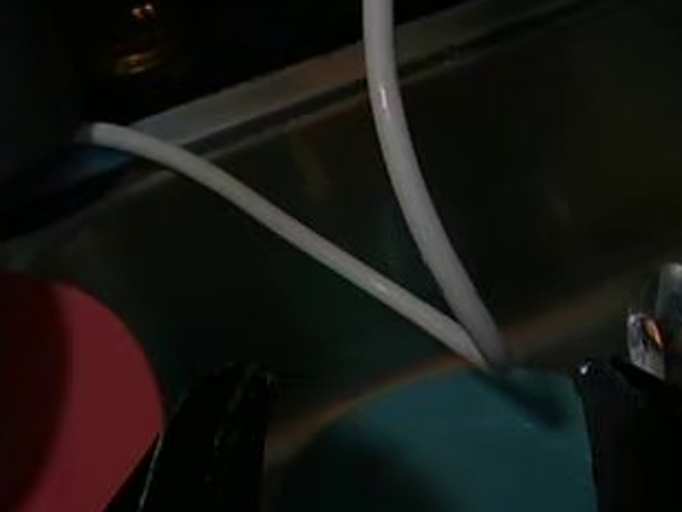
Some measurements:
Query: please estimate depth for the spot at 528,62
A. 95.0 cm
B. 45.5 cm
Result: B.
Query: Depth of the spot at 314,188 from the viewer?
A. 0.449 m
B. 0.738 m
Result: A.
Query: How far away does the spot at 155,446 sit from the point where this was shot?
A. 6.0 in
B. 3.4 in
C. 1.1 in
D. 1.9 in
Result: B.
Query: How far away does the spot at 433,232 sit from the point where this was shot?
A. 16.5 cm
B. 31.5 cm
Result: B.
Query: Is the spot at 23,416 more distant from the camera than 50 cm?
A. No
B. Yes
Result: A.
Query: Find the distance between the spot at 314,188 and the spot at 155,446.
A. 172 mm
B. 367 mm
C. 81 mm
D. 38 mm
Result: B.
